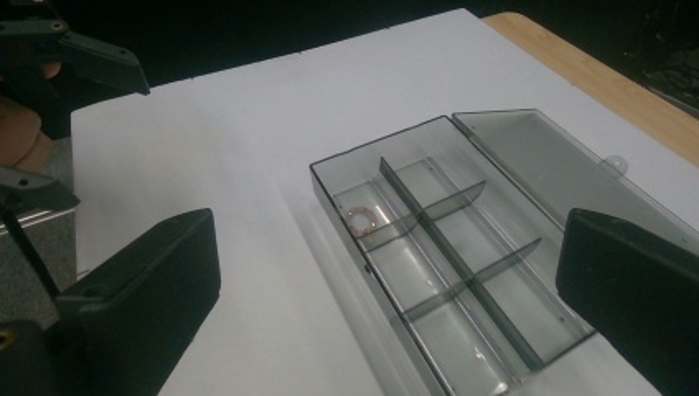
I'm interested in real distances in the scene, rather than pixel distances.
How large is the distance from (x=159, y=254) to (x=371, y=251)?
213 mm

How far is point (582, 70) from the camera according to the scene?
1.481ft

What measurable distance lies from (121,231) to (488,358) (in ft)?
0.94

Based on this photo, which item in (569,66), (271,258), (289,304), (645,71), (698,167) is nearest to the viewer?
(289,304)

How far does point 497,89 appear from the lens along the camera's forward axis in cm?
40.0

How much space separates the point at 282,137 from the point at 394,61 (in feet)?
0.59

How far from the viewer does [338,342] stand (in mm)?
233

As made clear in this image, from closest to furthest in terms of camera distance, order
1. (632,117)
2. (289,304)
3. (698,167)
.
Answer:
(289,304) → (698,167) → (632,117)

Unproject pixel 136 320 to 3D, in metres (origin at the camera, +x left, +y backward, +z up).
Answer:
(0.036, -0.061, -0.021)

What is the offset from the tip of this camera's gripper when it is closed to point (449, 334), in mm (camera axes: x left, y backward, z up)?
(-56, -120, -82)

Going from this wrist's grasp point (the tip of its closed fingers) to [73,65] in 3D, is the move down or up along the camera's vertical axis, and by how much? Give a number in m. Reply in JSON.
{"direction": "up", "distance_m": 0.082}

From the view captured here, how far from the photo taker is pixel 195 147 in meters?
0.34

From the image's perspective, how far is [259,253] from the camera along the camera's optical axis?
0.27 metres

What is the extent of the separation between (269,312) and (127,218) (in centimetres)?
14.9

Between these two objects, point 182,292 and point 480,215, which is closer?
point 182,292

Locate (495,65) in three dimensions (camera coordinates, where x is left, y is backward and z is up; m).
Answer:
(-0.176, -0.429, 0.159)

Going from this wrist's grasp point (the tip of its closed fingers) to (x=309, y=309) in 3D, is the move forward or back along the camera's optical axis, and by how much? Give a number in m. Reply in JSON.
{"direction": "forward", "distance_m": 0.134}

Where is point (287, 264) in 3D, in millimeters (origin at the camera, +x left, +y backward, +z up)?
(46, -267, -50)

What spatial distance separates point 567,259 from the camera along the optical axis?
0.09 metres

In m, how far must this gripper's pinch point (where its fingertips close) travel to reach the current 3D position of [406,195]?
0.18

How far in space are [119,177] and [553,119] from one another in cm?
42.3

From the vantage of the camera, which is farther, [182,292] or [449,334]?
[449,334]

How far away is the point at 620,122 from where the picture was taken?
1.193ft

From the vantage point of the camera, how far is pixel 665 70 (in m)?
1.51

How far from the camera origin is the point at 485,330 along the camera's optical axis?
0.758ft

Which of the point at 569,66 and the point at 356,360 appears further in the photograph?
the point at 569,66

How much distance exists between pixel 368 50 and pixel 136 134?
0.28 meters
